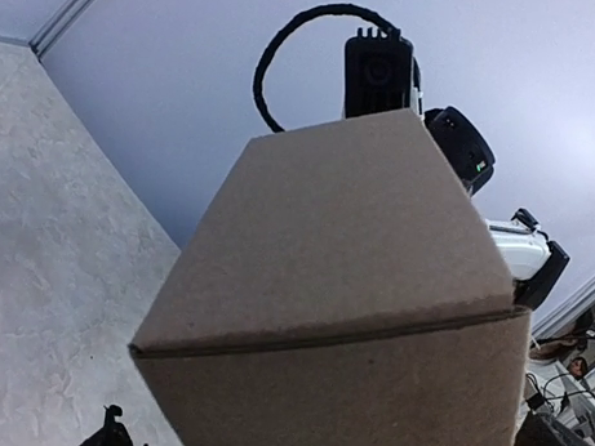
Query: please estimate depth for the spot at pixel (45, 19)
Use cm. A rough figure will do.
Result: 70 cm
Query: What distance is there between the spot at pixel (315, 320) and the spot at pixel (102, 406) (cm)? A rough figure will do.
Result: 39 cm
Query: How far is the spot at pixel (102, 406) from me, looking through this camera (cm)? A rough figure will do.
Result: 37 cm
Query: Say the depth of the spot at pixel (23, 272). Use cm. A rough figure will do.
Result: 39 cm
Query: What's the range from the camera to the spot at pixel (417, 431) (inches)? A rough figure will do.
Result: 3 in
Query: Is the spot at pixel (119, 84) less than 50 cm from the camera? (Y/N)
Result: N
